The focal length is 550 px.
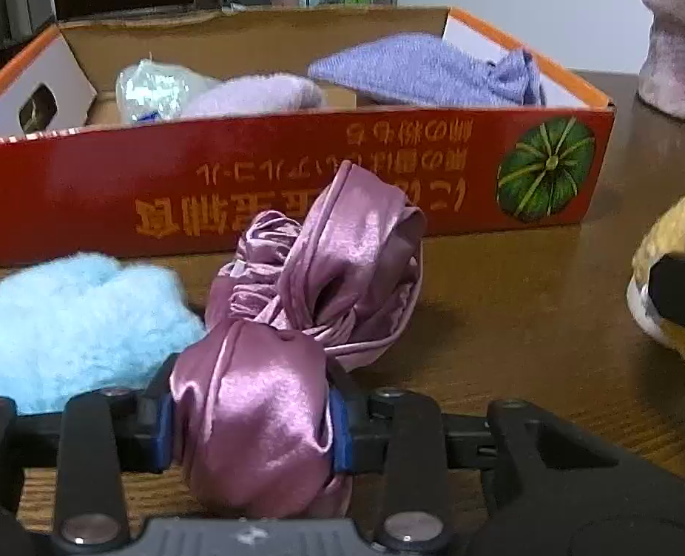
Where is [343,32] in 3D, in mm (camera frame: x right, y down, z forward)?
(5, -193, 410)

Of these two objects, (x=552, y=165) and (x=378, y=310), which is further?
(x=552, y=165)

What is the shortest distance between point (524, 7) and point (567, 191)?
3.290ft

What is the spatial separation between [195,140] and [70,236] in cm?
7.6

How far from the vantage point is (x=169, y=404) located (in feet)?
0.36

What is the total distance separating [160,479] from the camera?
0.525 feet

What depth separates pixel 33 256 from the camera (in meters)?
0.23

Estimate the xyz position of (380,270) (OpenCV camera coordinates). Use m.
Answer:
(0.011, -0.002, 0.154)

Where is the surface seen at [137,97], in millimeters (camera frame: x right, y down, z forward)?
(-116, -103, 289)

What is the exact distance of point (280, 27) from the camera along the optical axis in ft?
1.31

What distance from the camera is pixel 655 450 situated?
0.18 m

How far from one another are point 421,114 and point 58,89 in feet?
0.84

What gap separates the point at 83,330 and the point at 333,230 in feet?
0.27

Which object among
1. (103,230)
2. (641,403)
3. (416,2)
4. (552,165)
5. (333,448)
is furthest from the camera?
(416,2)

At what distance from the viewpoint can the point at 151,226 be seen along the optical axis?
0.23m

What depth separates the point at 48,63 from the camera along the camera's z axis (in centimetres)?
32.2

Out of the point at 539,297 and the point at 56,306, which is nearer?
the point at 56,306

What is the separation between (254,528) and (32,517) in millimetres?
121

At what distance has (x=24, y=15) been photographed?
309.6 cm

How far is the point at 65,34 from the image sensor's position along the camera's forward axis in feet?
1.18

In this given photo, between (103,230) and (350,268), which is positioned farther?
(103,230)

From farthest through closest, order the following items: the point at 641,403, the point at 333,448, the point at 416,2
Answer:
the point at 416,2 > the point at 641,403 > the point at 333,448
